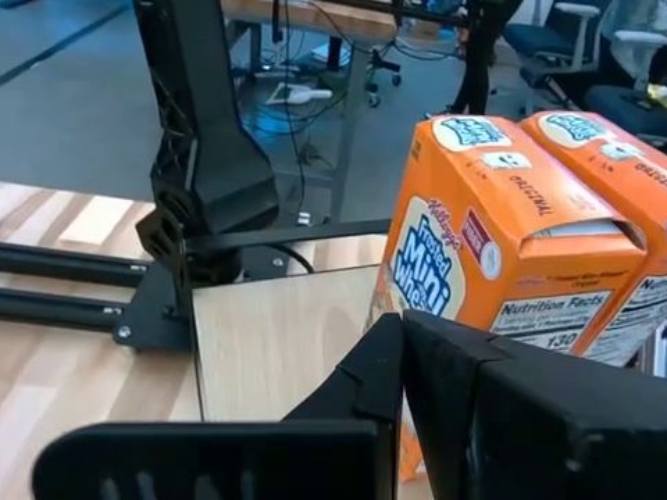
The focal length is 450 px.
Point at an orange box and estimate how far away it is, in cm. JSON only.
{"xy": [513, 252], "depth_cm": 11.2}
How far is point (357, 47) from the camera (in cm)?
151.2
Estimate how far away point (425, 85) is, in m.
3.34
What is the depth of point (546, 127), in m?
0.16
